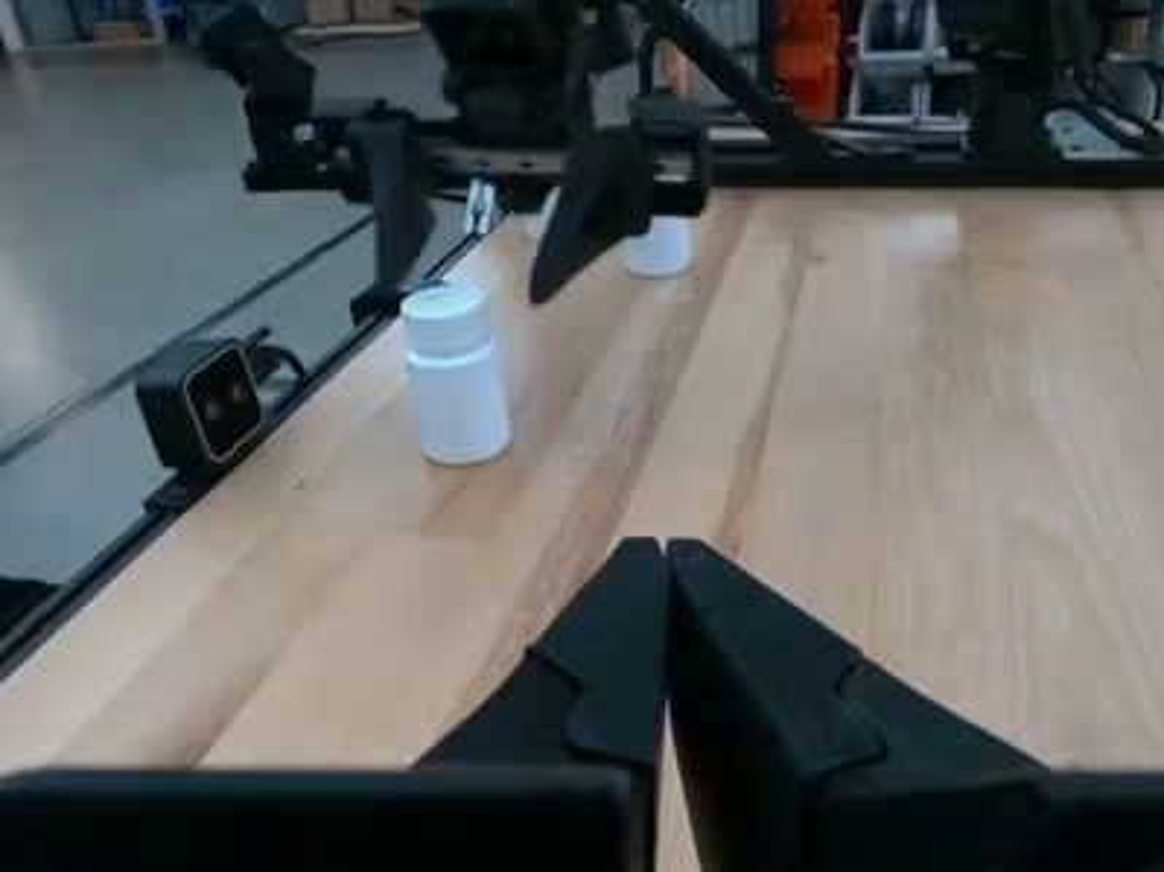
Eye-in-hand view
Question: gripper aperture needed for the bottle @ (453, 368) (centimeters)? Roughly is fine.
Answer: approximately 4 centimeters

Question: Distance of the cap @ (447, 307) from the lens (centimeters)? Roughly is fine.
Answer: approximately 39 centimeters

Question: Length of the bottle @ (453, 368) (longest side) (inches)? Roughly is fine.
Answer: approximately 3 inches

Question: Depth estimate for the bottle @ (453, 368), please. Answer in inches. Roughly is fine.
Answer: approximately 15 inches

